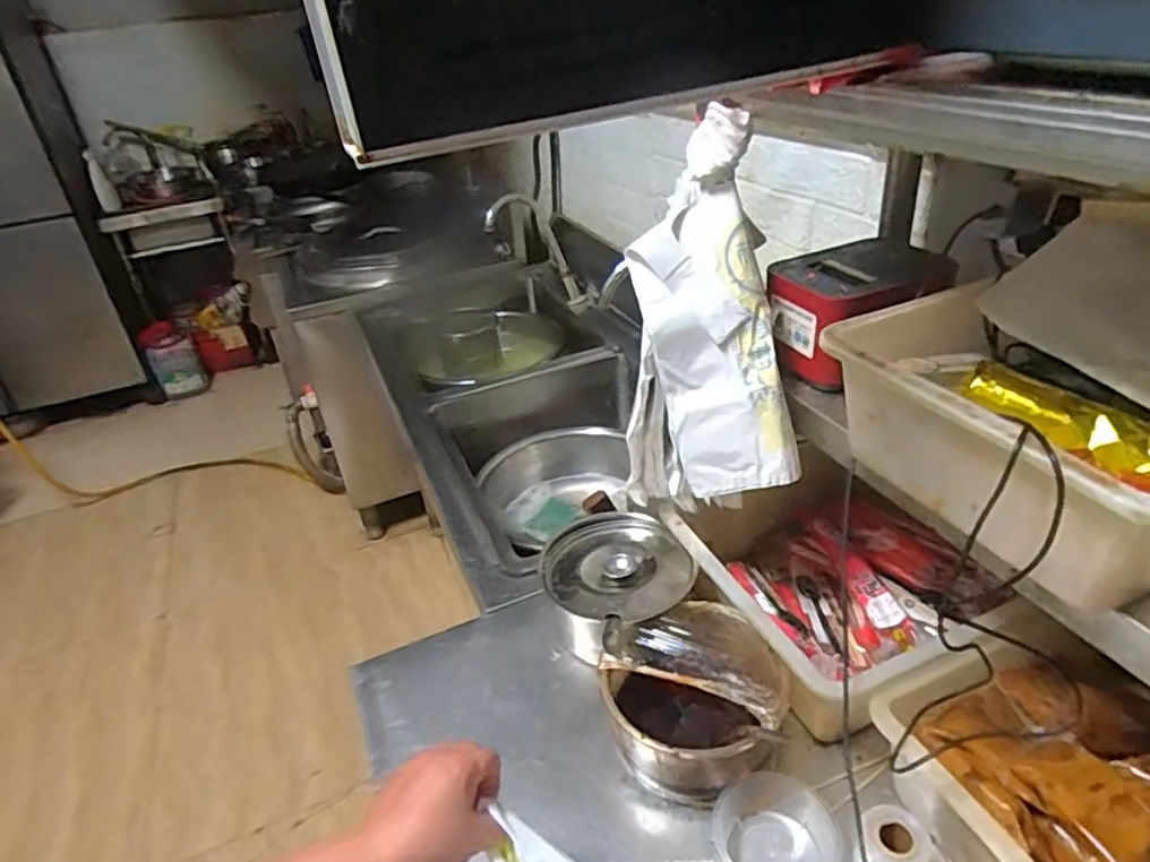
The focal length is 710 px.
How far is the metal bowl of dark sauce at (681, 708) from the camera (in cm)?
70.0
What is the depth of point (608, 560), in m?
0.810
